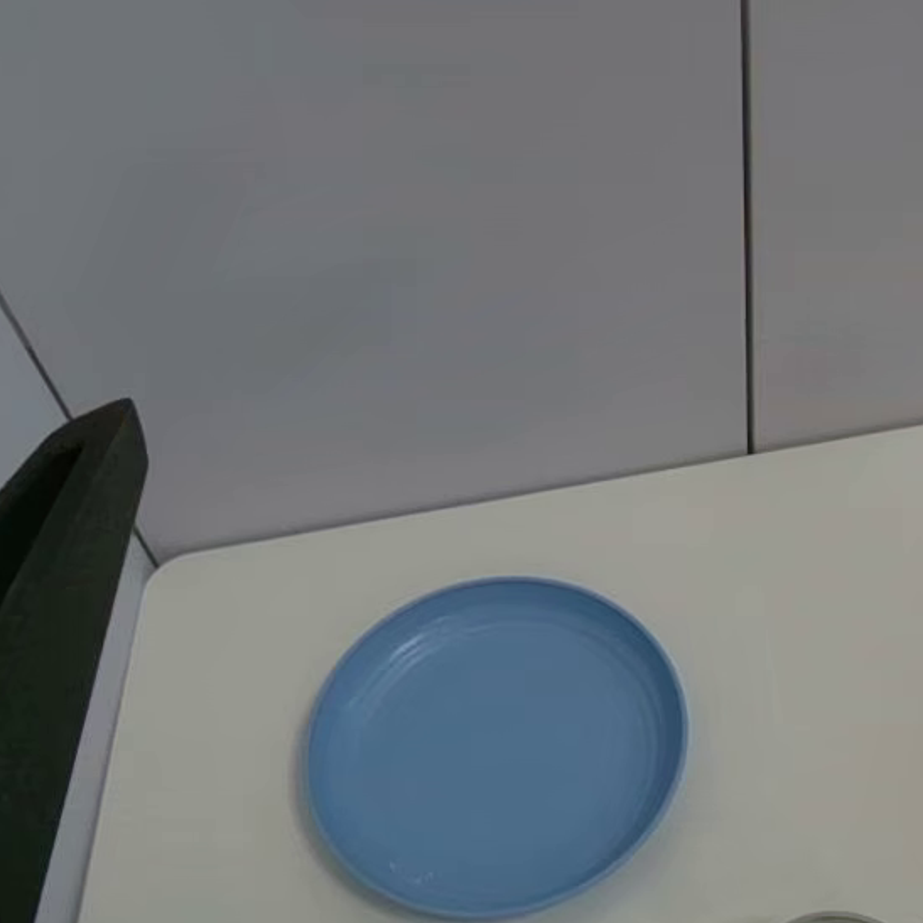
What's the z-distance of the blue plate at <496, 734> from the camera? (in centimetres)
58.1 cm
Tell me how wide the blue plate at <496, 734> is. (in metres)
0.198 m
